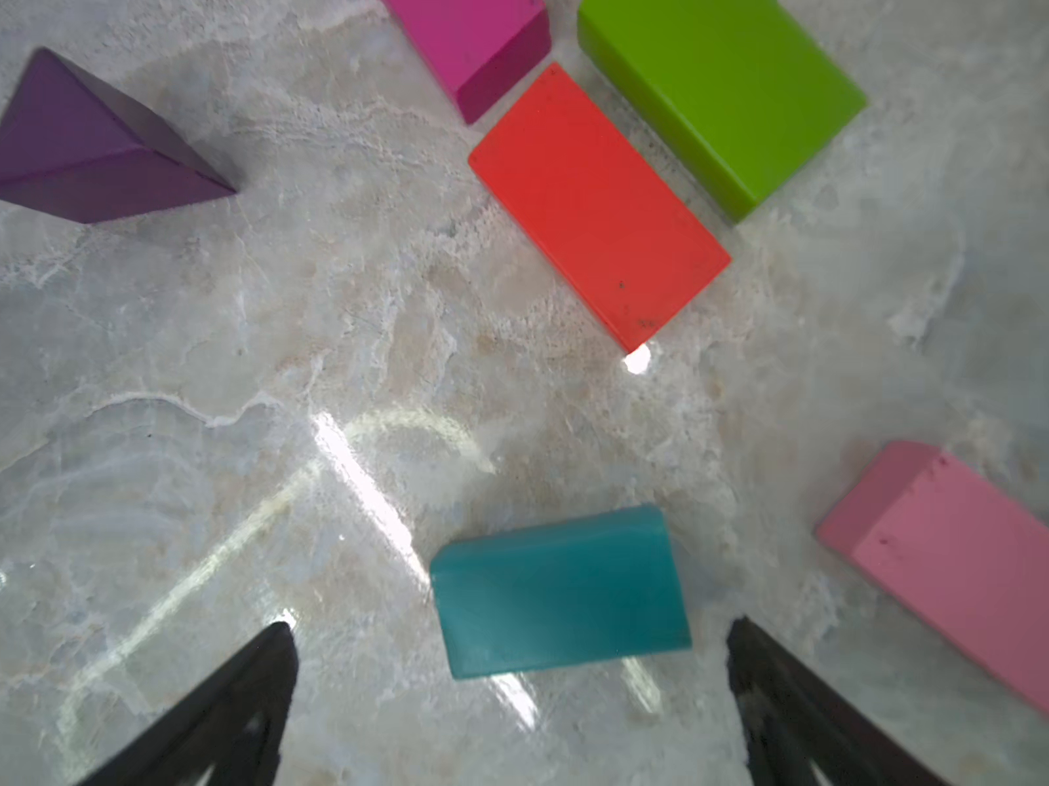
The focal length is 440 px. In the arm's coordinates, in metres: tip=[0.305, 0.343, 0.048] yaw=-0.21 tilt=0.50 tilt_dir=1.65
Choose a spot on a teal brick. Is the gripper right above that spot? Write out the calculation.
Teal brick: pixel (560, 590)
Spot straight below the gripper: (531, 609)
Offset right in the picture ≈ 0.007 m
Offset up in the picture ≈ 0.005 m
Picture right, in the arm's axes = (cos(yaw), sin(yaw)) = (cos(-0.21), sin(-0.21)) = (0.978, -0.208)
Picture up, in the arm's axes = (-sin(yaw), cos(yaw)) = (0.208, 0.978)
Move = offset right × picture right + offset up × picture up = 0.007 × (0.978, -0.208) + 0.005 × (0.208, 0.978) = (0.008, 0.003) m
Target = tip + move = (0.305, 0.343) + (0.008, 0.003) = (0.313, 0.346) m
Length of the move = √(0.008² + 0.003²) = 0.009 m
Lined up (within 0.02 m)? 0.009 < 0.02, so yes
